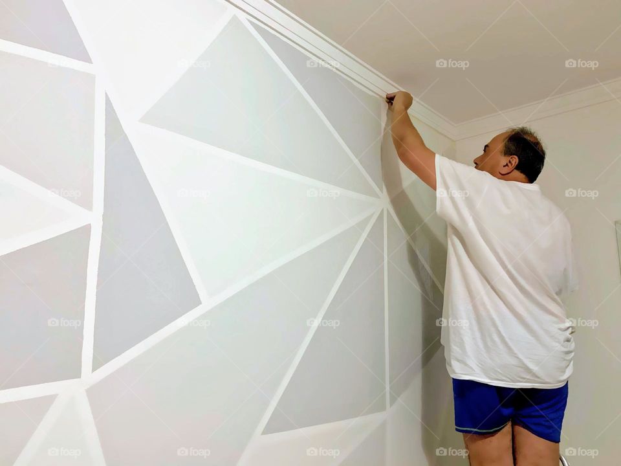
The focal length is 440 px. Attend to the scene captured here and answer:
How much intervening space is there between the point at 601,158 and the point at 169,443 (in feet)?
6.86

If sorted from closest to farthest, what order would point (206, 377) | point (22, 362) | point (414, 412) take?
point (22, 362) → point (206, 377) → point (414, 412)

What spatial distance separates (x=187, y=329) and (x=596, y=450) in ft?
6.00

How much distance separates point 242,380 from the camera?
1233mm

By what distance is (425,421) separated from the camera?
6.23ft

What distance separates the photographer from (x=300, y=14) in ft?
4.99

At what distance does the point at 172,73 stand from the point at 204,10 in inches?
10.1

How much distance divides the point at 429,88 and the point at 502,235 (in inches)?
33.0

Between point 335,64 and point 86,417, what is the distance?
4.68 feet

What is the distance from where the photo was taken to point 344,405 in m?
1.53

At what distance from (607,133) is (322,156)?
1.37 meters

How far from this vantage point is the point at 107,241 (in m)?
1.01

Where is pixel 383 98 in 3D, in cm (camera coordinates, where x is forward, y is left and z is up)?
(195, -32, 59)

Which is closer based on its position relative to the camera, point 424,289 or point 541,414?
point 541,414

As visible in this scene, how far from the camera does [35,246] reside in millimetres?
910

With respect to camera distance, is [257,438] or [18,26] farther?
[257,438]

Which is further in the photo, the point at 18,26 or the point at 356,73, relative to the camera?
the point at 356,73

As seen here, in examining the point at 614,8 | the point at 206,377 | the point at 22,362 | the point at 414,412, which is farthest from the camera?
the point at 414,412

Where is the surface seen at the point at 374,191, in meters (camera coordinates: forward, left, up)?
(1.81, -0.26, 0.17)

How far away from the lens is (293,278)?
4.66 ft

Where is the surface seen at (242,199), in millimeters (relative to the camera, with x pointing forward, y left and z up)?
(1316, 202, 102)

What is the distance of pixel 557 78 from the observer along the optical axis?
6.36 feet

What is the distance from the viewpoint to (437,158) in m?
1.60
